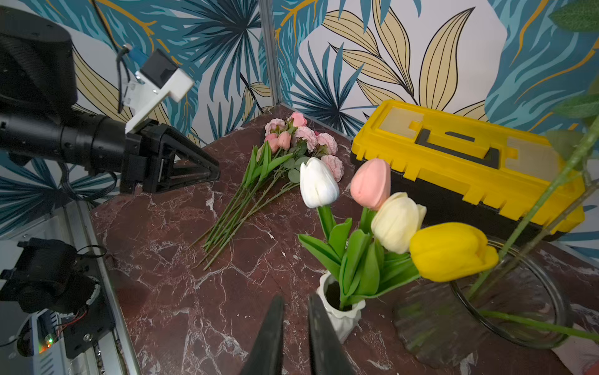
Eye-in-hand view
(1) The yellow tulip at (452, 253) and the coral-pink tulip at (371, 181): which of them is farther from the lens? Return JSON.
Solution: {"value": "coral-pink tulip"}
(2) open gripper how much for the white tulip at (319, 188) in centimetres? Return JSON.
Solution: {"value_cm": 3.2}
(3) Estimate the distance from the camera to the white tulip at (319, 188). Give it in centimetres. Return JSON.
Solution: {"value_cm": 18.4}
